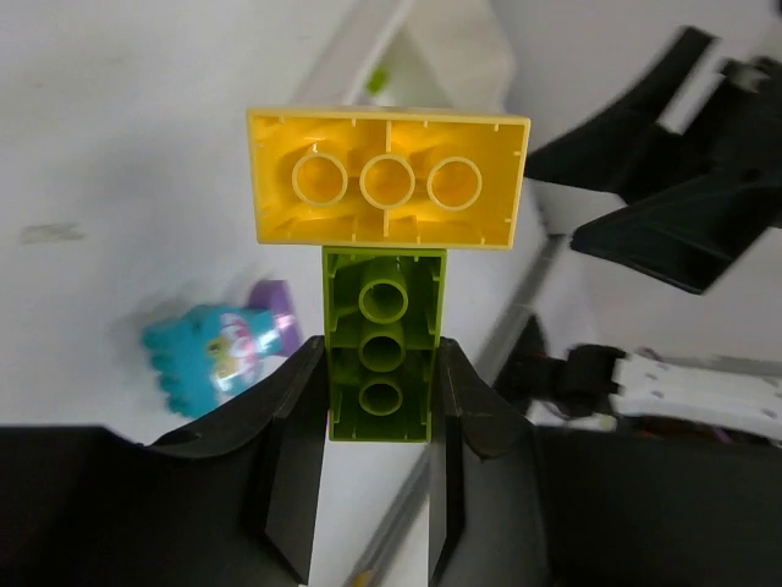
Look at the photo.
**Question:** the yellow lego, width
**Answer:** 1.2 in

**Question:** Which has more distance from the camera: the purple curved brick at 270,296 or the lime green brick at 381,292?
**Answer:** the purple curved brick

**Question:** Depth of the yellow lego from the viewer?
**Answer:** 4.5 in

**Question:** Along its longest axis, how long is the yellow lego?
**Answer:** 2.4 in

